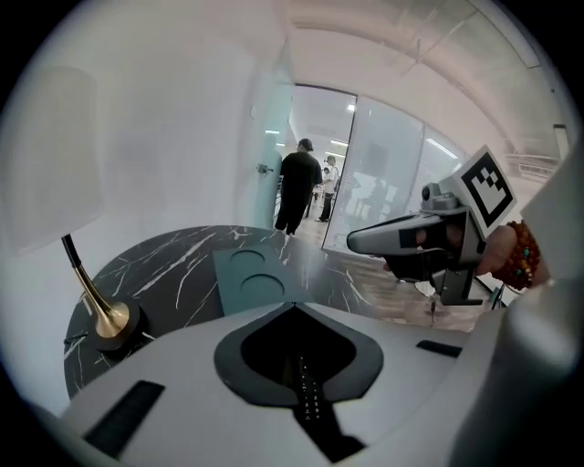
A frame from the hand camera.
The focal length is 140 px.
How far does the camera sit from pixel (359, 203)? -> approximately 1.89 m
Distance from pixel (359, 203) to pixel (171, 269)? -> approximately 2.15 m
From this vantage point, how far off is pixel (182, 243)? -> approximately 0.41 m
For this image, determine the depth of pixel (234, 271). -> approximately 0.27 m
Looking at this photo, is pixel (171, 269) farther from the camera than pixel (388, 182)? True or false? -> false
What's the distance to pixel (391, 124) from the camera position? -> approximately 1.35 m
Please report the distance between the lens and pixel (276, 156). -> approximately 1.61 m
